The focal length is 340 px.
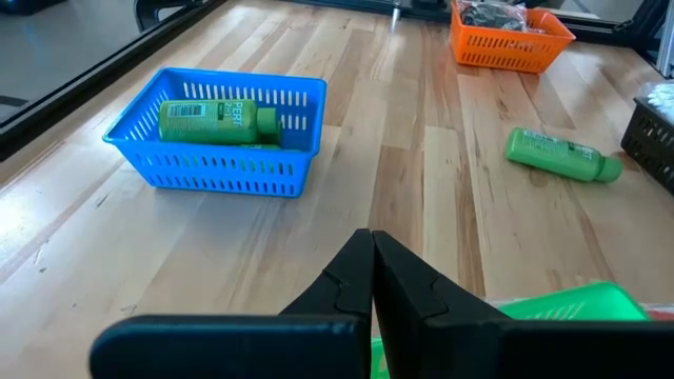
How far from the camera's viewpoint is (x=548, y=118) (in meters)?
0.41

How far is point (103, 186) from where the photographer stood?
28.5 cm

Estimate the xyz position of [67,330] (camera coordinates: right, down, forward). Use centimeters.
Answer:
(-16.3, 8.3, 20.2)

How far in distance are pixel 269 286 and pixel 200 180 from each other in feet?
0.35

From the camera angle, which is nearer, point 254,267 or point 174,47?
point 254,267

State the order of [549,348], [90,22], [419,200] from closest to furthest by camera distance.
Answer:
1. [549,348]
2. [419,200]
3. [90,22]

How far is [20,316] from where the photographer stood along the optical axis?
20.6 cm

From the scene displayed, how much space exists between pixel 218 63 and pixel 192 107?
0.20 m

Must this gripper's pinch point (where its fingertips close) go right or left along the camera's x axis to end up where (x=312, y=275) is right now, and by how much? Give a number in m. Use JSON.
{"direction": "left", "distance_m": 0.029}

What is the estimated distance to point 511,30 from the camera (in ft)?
1.55

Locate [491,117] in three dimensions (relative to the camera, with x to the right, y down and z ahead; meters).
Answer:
(0.181, -0.089, 0.403)

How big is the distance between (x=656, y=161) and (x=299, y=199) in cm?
35.0

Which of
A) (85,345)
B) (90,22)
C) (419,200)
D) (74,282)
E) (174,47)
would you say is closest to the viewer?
(85,345)

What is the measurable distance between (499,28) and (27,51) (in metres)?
2.96

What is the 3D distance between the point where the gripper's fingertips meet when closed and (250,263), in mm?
155

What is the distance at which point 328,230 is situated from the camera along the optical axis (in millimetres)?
269

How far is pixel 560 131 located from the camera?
1.287 feet

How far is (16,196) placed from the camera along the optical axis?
0.27m

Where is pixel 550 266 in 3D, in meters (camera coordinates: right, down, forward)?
(0.160, 0.057, 0.257)

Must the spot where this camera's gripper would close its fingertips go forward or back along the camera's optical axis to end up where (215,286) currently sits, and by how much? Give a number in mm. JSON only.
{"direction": "forward", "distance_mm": 119}

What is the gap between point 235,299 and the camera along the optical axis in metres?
0.22

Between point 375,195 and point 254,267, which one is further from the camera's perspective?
point 375,195

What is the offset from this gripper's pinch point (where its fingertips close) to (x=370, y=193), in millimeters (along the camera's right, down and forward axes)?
(17, -18, 192)

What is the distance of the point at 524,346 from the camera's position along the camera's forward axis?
35mm

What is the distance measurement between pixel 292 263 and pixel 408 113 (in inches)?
9.40

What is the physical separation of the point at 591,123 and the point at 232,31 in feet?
1.72
